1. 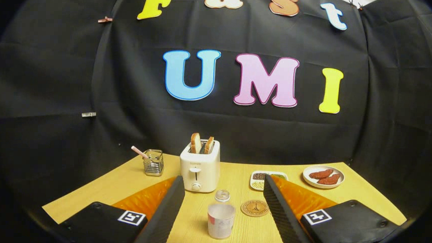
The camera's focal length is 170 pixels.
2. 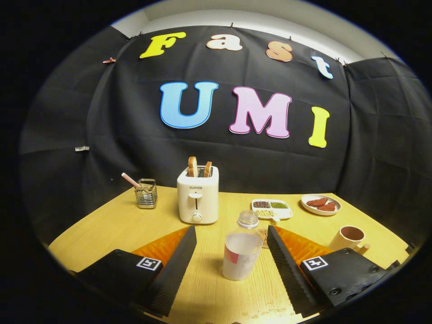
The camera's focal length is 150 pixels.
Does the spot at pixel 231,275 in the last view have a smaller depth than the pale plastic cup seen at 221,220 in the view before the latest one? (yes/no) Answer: yes
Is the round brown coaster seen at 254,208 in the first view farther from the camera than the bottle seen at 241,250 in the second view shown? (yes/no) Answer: yes
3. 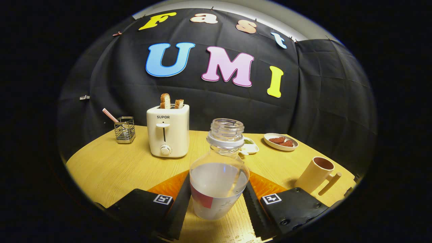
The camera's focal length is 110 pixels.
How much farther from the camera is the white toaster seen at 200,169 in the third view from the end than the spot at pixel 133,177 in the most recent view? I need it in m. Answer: 0.323 m
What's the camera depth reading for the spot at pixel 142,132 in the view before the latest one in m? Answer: 0.703 m
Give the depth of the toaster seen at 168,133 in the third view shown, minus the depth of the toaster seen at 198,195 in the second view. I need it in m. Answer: -0.110 m
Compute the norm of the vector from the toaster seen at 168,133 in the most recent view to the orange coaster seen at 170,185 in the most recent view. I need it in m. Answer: 0.201 m
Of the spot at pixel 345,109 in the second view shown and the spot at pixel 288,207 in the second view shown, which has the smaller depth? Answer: the spot at pixel 288,207 in the second view shown
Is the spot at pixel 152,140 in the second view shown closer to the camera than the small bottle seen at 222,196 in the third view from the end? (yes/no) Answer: no
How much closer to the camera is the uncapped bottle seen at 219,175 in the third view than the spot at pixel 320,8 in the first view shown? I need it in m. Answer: 0.640 m
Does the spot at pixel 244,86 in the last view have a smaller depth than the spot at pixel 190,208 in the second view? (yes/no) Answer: no
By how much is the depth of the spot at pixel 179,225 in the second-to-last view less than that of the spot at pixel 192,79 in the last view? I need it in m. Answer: 0.189 m
